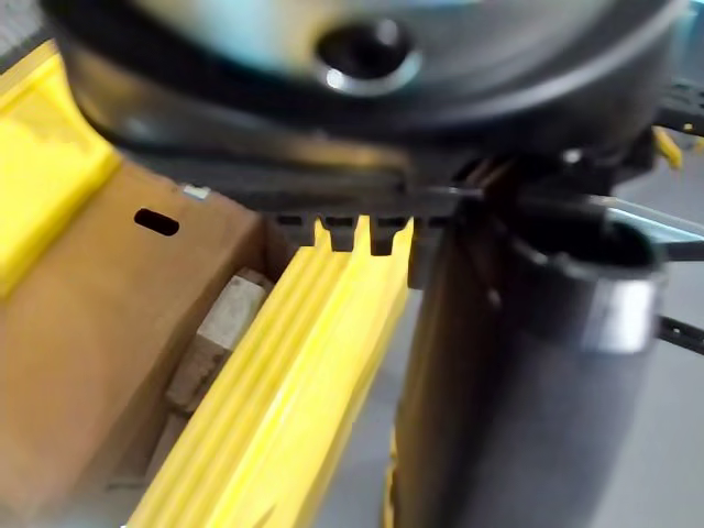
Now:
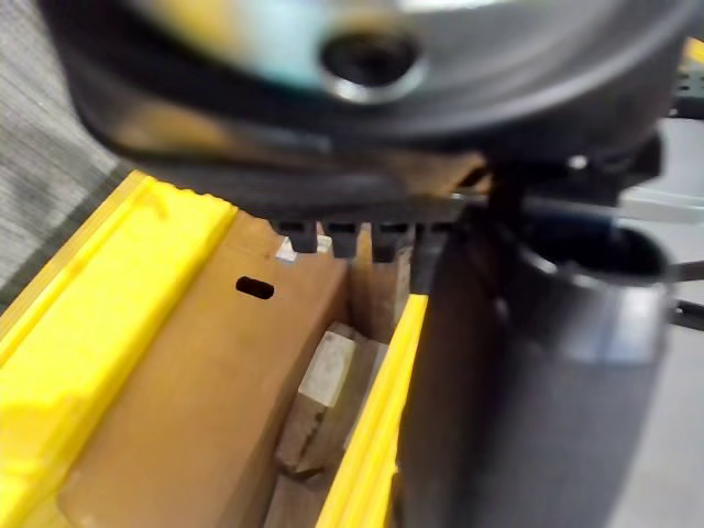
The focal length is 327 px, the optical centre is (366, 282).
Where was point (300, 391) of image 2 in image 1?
[199, 332]
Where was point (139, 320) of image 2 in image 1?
[13, 244]
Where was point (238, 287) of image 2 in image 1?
[136, 220]
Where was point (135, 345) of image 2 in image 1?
[8, 272]
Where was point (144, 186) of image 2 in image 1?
[28, 87]
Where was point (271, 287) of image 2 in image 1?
[175, 224]
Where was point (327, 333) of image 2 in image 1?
[234, 278]
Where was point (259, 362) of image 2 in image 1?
[154, 300]
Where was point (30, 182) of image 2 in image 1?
out of view
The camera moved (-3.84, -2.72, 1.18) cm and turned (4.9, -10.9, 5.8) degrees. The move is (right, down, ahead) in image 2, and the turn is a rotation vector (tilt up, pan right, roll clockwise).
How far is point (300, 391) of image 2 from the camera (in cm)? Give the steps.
Match in image 1: (199, 332)
Lens distortion: small
Without the rotation = (199, 332) rotated by (-4.9, 10.9, -5.8) degrees = (276, 369)
Shift in x = 276 - 300 = -24 px
Pixels from centre = 276 - 366 = -90 px
Depth = (focal length * move right - pixels from centre * move ahead) / shift = (327 * (-3.84) - (-90) * 1.18) / (-24) = (-1255.68 - (-106.2)) / (-24) = -1149.48 / (-24) = 47.9 cm
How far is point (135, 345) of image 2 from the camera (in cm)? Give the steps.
Match in image 1: (8, 272)
Lens distortion: small
Without the rotation = (8, 272) rotated by (-4.9, 10.9, -5.8) degrees = (123, 327)
Shift in y = 327 - 345 = -18 px
Pixels from centre = 327 - 282 = 45 px
Depth = (focal length * move down - pixels from centre * move ahead) / shift = (327 * (-2.72) - 45 * 1.18) / (-18) = (-889.44 - 53.1) / (-18) = -942.54 / (-18) = 52.4 cm
